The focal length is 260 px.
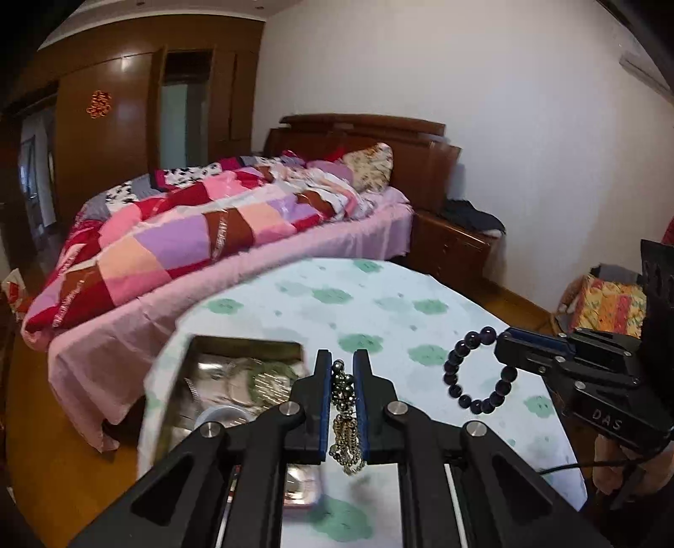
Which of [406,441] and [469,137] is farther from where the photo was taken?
[469,137]

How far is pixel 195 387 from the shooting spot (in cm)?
26.7

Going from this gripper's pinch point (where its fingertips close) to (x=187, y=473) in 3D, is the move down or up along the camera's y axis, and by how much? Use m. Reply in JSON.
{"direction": "down", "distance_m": 0.016}

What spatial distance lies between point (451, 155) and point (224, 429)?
1747mm

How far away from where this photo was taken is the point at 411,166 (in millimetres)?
1522

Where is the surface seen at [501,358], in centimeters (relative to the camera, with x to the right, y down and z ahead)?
(10.8, 4.6, 14.5)

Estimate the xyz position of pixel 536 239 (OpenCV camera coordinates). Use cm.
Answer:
(129.7, -33.8, 132.0)

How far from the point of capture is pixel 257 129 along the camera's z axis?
9.174 ft

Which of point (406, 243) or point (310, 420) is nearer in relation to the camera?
point (310, 420)

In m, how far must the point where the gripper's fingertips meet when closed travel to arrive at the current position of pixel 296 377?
0.19

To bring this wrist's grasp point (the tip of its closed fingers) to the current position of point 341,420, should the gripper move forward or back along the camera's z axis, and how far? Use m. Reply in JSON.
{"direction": "back", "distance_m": 0.025}

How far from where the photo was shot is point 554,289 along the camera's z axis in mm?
1333

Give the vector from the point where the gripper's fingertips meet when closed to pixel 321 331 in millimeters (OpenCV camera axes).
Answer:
(-27, 28, 261)

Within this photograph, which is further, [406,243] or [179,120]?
[179,120]

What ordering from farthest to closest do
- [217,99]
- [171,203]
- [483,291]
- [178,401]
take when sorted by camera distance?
[217,99] > [483,291] > [171,203] > [178,401]

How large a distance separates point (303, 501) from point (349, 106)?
2.47 m

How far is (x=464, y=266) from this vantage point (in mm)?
1385

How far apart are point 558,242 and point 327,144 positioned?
1911 millimetres

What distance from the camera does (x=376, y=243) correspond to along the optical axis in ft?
4.36

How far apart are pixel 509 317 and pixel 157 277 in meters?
1.87

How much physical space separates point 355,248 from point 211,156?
101.68 inches

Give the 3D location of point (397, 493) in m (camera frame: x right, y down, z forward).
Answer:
(0.058, 0.204, 0.197)

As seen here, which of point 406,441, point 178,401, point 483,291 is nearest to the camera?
point 406,441

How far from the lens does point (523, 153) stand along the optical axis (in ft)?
3.82

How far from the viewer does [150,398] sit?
0.24 meters

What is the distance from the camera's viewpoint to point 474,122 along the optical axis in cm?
128.7

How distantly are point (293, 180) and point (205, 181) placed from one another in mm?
539
